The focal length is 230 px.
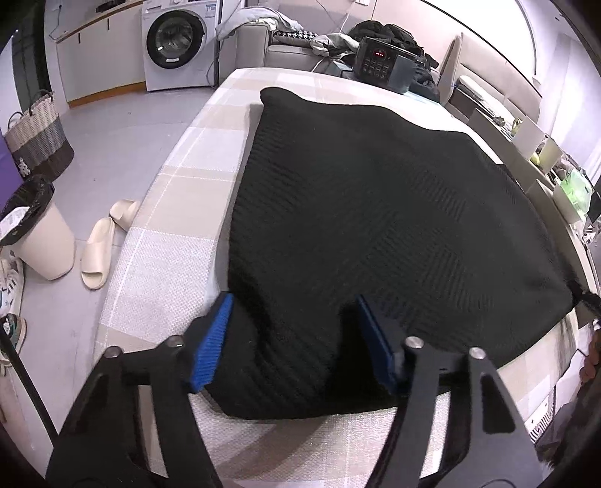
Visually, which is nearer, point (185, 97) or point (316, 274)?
point (316, 274)

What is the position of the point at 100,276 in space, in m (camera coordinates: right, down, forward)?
(-0.671, 0.136, 0.591)

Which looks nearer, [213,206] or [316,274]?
[316,274]

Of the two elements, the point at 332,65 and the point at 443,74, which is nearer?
the point at 332,65

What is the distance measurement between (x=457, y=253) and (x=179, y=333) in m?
0.23

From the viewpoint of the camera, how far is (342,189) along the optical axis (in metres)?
0.19

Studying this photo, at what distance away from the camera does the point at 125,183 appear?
0.90m

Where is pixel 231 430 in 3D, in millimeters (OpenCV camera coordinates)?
(-36, 115, 99)

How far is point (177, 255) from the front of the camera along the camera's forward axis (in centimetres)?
16.0

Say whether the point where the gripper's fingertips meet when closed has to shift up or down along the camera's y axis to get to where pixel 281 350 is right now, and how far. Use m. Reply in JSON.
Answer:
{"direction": "down", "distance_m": 0.022}

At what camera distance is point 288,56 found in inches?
50.28

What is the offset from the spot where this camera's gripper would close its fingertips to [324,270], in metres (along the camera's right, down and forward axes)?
(0.019, -0.015, 0.009)

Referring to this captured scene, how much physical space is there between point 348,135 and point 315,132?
49 mm

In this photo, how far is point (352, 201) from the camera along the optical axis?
0.18m

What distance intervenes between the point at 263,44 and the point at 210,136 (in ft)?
5.10

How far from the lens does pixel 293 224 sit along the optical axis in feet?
0.52

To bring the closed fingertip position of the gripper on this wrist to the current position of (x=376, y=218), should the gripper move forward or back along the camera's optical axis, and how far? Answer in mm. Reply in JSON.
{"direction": "forward", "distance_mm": 48}

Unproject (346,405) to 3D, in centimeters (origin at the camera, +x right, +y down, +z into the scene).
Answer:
(2.7, 8.6, 9.4)

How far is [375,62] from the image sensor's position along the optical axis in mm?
808

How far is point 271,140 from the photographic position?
0.22 meters

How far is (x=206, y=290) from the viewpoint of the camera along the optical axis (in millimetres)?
150

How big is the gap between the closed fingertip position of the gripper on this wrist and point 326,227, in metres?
0.06

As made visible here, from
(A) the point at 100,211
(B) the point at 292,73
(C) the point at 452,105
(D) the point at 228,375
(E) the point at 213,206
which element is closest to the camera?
(D) the point at 228,375

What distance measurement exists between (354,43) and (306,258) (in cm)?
172.2

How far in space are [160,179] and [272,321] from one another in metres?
0.18

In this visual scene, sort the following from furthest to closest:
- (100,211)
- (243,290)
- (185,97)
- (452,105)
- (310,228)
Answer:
(452,105), (185,97), (100,211), (310,228), (243,290)

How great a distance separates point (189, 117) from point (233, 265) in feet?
5.19
